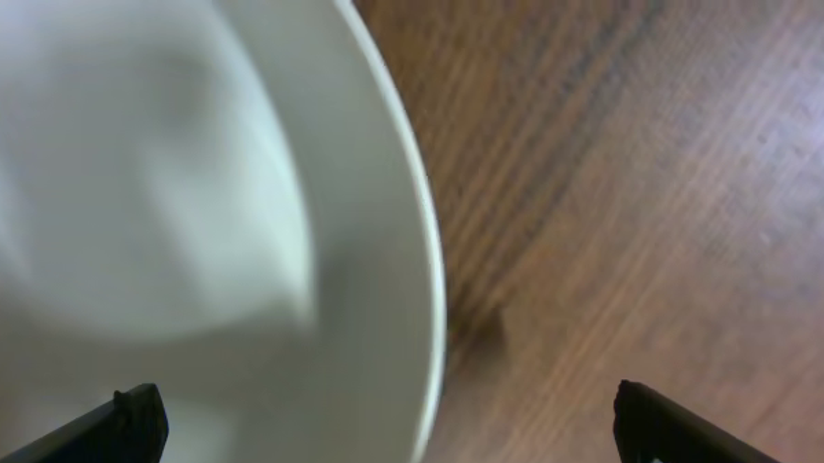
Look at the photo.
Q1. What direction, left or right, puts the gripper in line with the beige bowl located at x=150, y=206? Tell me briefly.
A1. From what I can see, left.

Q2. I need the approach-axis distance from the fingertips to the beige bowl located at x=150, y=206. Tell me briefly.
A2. Something like 0.059 m.

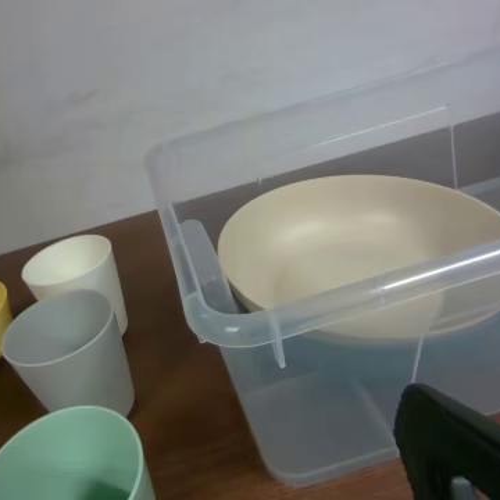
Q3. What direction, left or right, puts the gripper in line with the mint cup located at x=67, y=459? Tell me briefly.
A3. From what I can see, left.

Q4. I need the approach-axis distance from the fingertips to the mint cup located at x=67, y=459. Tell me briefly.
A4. Something like 0.091 m.

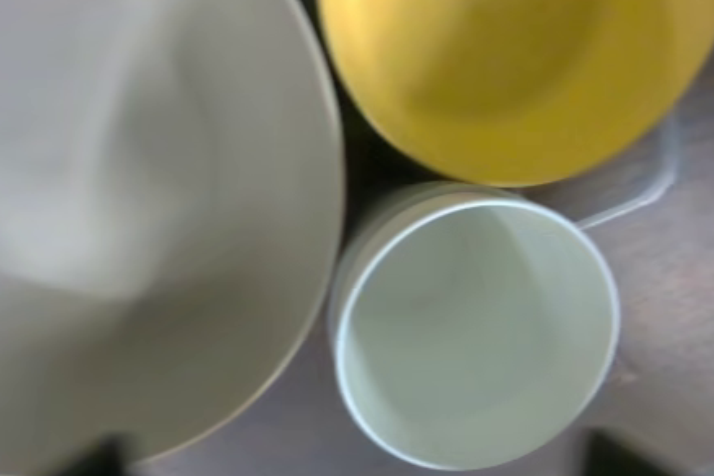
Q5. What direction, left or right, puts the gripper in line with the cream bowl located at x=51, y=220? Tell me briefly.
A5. From what I can see, left.

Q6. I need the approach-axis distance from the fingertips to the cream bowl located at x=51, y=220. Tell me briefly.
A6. Something like 0.111 m.

